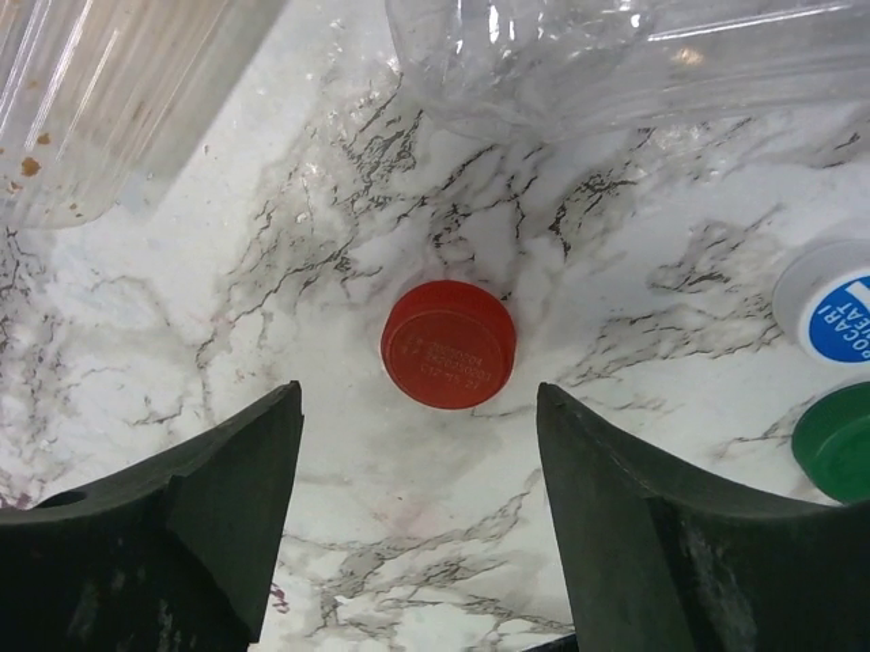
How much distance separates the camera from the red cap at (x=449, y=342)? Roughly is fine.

About 153 mm

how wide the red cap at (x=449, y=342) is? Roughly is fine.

About 38 mm

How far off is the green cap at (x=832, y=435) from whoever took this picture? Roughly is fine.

About 152 mm

